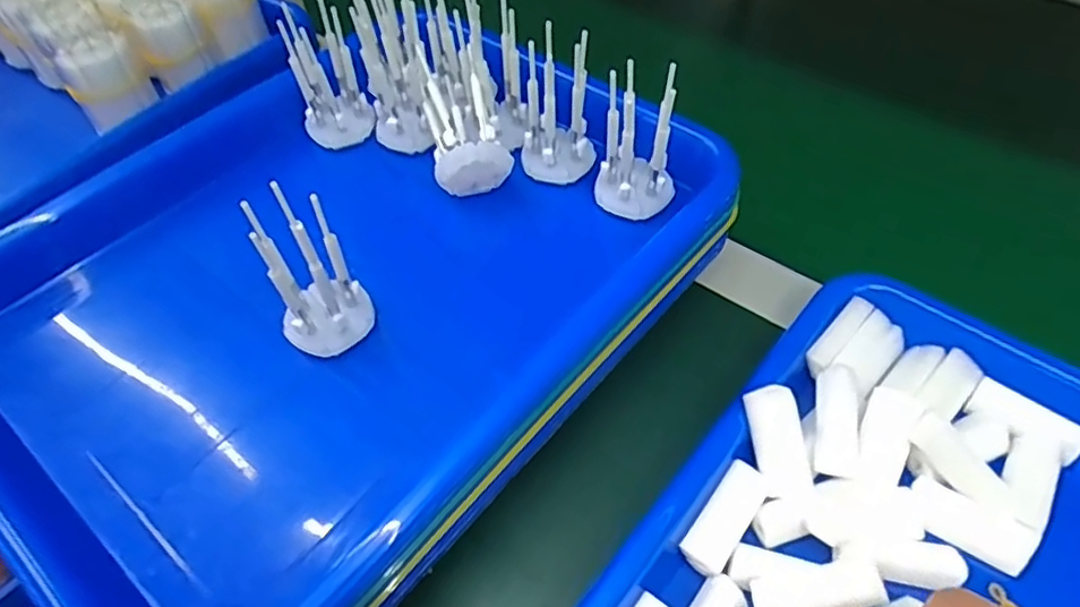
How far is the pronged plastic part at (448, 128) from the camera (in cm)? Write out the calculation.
Edges: (462, 50), (487, 193)
Physical size ≈ 7.5 cm
Size in the image = √((487 − 462)² + (193 − 50)²) = 145 px
Focal length ≈ 690 px
Distance = focal length × physical size / size in the image = 690 × 7.5 / 145 = 35.7 cm
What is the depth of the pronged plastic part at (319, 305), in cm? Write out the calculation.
Edges: (271, 181), (355, 345)
Physical size ≈ 7.7 cm
Size in the image = √((355 − 271)² + (345 − 181)²) = 184 px
Distance = focal length × physical size / size in the image = 690 × 7.7 / 184 = 28.9 cm
